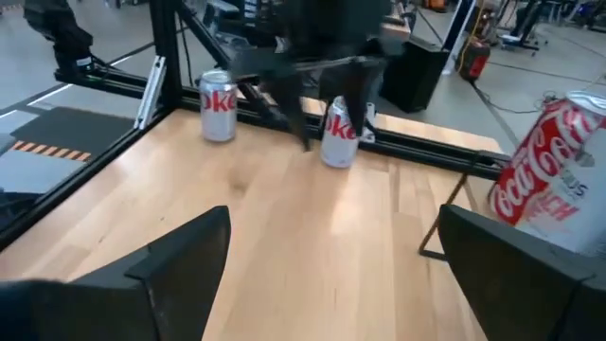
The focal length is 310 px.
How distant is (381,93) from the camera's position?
3.034 meters

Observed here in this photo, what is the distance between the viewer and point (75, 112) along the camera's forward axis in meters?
2.028

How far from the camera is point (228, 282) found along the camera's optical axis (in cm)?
36.6

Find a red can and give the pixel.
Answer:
(555, 170)

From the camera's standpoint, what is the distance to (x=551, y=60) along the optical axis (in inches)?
195.27

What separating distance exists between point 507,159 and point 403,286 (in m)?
0.435

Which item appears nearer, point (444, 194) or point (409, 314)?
point (409, 314)

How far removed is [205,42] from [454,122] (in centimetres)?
267.4

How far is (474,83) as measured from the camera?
3.694 metres

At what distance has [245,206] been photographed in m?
0.468

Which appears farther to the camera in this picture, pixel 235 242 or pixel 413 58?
pixel 413 58

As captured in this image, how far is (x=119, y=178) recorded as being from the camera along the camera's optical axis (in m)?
0.478

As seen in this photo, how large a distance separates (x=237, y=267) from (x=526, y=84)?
477.1 cm

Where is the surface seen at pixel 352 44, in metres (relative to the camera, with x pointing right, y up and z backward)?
(0.045, 0.109, -0.269)

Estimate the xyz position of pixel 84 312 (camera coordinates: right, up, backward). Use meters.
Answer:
(-0.033, -0.021, -0.046)

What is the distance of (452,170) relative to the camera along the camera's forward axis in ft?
2.062

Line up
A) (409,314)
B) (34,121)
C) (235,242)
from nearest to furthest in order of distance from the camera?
1. (409,314)
2. (235,242)
3. (34,121)

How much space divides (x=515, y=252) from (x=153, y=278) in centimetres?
8.1
